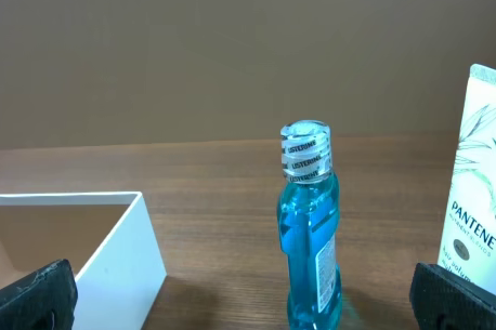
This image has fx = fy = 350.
Input: how far from the teal bottle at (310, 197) are the gripper tips right now
Measure in inches.
Output: 5.1 in
